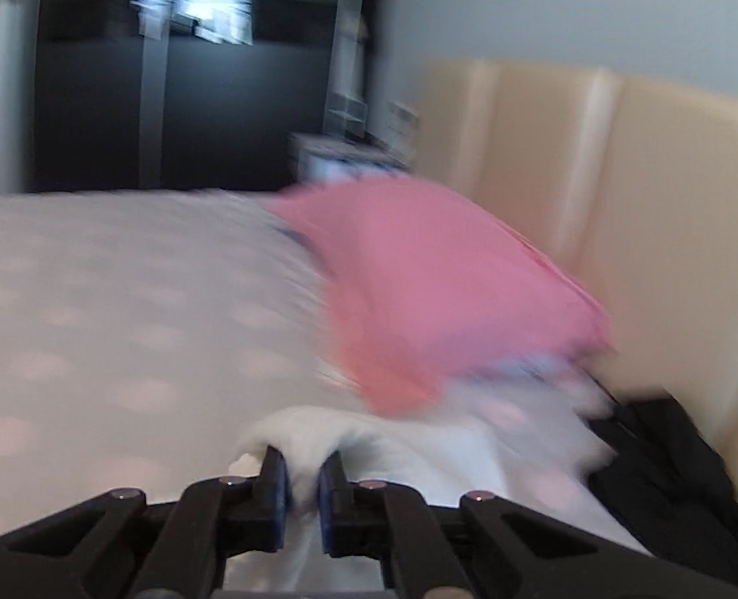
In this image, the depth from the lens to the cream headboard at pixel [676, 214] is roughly 24.9 in.
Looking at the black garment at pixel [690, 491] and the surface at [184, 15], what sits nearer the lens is the black garment at pixel [690, 491].
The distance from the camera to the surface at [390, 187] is 39.2 in.
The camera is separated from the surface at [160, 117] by 84.9 in.
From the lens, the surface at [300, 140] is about 78.2 in away.
